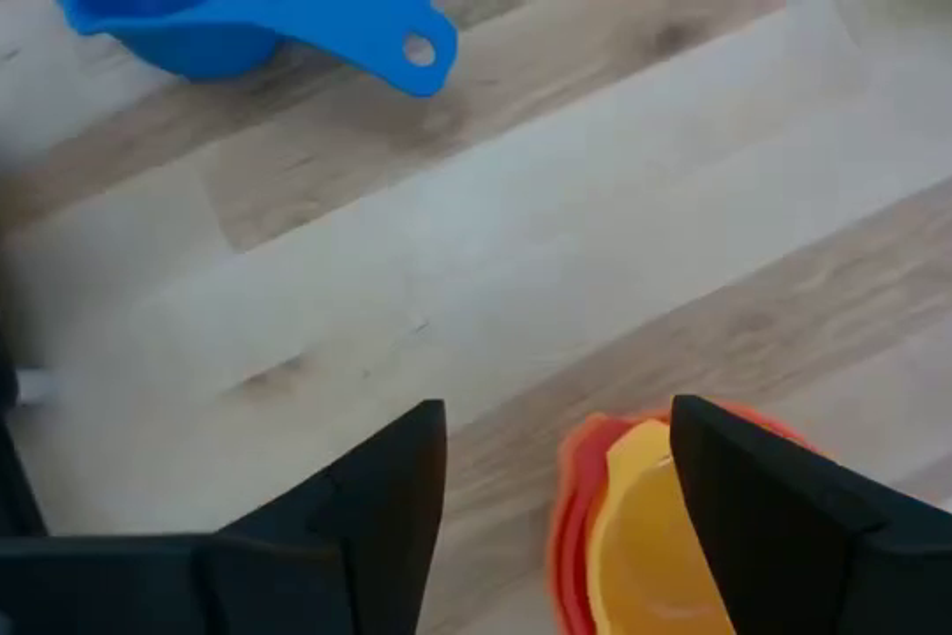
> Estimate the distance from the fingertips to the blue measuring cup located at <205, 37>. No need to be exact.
about 17 centimeters
